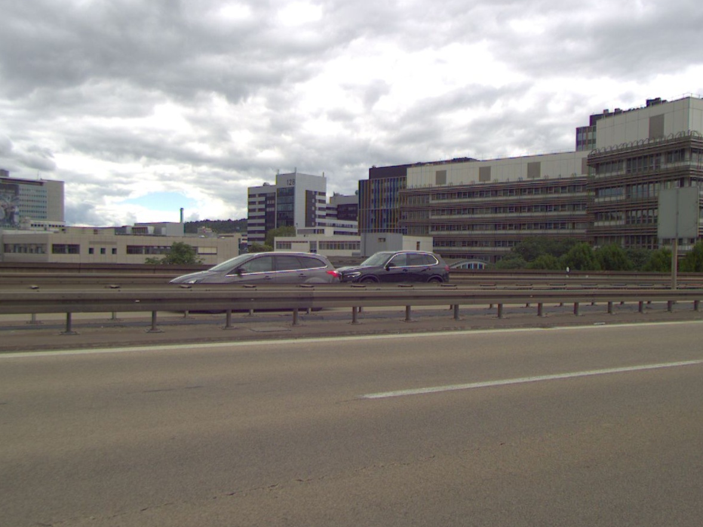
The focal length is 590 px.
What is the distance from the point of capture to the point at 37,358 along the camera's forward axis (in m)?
7.13

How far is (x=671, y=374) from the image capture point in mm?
7637

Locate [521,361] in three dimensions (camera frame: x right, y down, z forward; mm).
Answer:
(2313, 1289, 8158)

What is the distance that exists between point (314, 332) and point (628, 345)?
526cm

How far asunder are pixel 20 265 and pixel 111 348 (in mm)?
17034

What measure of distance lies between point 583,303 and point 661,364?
8.48 meters

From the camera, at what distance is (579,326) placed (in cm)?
1240

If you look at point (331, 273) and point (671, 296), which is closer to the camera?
point (331, 273)

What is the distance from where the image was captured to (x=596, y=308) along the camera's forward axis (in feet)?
51.6

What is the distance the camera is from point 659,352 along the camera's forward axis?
9.36 meters

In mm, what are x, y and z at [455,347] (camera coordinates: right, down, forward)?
(1583, 1234, 9128)

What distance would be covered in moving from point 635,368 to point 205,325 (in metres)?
6.57

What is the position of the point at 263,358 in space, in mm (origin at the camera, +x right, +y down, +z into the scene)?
(-1149, 1185, 7574)

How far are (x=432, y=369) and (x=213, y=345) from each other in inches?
126

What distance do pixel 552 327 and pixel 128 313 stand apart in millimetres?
8252

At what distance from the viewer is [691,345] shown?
10.3 meters

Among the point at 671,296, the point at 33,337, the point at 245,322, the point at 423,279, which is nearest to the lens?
the point at 33,337

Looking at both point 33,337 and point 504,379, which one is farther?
point 33,337

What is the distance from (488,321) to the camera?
12.5 meters

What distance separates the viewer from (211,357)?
755cm

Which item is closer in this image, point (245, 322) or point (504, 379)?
point (504, 379)

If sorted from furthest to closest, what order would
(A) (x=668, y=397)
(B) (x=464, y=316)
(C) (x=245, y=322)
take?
1. (B) (x=464, y=316)
2. (C) (x=245, y=322)
3. (A) (x=668, y=397)

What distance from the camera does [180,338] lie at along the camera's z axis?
9064 millimetres
